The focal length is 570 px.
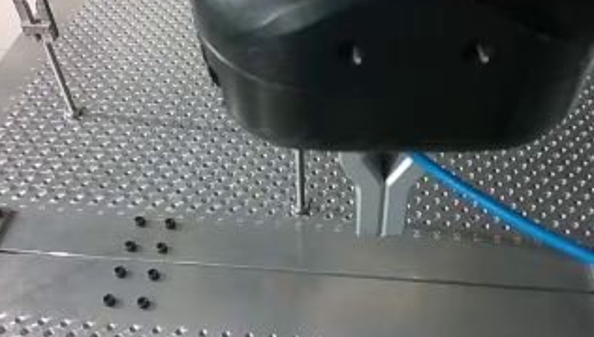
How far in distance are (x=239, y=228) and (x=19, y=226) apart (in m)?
0.21

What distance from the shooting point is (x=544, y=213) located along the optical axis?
0.58m

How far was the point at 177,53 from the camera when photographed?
78.4cm

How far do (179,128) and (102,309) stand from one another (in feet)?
0.79

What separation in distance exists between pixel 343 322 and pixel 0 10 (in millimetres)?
1727

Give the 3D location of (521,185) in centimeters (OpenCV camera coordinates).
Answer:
(24.4, 1.8, 60.8)

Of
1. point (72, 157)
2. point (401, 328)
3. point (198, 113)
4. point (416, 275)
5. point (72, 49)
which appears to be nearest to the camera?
point (401, 328)

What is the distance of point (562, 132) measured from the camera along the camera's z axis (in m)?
0.67

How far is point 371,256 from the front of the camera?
1.797 feet

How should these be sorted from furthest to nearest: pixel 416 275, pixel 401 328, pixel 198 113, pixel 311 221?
1. pixel 198 113
2. pixel 311 221
3. pixel 416 275
4. pixel 401 328

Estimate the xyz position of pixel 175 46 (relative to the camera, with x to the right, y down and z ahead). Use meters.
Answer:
(-0.164, -0.166, 0.798)

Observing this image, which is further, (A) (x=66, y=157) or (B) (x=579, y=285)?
(A) (x=66, y=157)

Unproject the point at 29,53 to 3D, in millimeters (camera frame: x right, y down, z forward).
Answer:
(-352, -151, 788)

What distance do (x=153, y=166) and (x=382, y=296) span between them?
11.45 inches

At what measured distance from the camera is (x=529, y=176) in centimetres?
61.6

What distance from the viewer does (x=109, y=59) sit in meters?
0.78

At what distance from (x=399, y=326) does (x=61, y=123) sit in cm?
45.6

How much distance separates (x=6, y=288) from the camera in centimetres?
53.5

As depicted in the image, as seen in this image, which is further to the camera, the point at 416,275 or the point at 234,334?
the point at 416,275

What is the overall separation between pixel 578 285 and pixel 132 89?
555 mm

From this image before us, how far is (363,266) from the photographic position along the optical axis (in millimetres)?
540

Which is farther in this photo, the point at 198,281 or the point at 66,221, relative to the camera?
the point at 66,221

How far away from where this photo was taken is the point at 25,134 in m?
0.68
